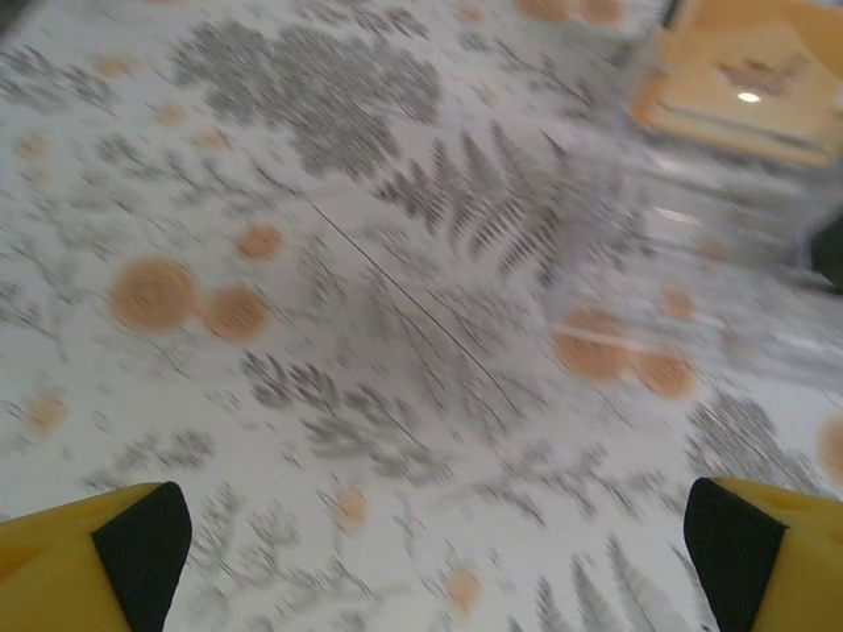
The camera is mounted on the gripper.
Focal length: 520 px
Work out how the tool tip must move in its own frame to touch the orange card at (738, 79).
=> Right: 12.4 centimetres, up: 6.9 centimetres, forward: 15.9 centimetres
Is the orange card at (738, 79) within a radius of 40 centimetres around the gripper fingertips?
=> Yes
